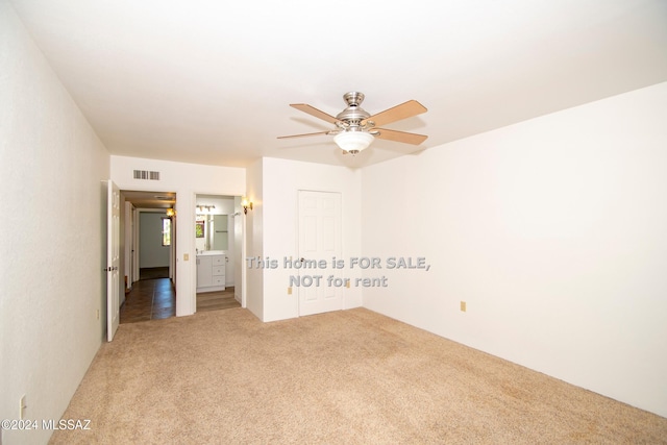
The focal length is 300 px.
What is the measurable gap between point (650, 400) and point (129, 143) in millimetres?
5869

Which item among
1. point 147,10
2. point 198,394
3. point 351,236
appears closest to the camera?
point 147,10

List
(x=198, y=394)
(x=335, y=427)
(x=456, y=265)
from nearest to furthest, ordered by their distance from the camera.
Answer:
(x=335, y=427), (x=198, y=394), (x=456, y=265)

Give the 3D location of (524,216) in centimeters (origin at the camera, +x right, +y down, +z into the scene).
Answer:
(200, -7, 309)

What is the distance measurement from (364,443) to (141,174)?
4.78 meters

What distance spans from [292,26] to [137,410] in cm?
297

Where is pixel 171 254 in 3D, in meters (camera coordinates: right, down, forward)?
(-4.51, 0.90, 8.22)

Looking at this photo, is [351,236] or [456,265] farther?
[351,236]

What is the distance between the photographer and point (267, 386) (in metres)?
2.70

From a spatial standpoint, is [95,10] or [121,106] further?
[121,106]

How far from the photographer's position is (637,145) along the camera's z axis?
7.82 ft

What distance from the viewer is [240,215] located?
19.5ft

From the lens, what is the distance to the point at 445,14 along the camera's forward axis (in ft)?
5.09

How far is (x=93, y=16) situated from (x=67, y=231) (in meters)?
1.68

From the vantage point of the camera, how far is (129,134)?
11.5ft

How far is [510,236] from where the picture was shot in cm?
322

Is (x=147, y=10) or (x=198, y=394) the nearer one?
(x=147, y=10)

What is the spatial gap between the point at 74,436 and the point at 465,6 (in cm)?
358

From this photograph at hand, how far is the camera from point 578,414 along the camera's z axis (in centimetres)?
227

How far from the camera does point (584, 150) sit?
8.75 feet

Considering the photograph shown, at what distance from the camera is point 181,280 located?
494 centimetres

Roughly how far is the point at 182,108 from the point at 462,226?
11.0 feet

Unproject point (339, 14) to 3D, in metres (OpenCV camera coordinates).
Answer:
(0.03, -1.09, 1.54)
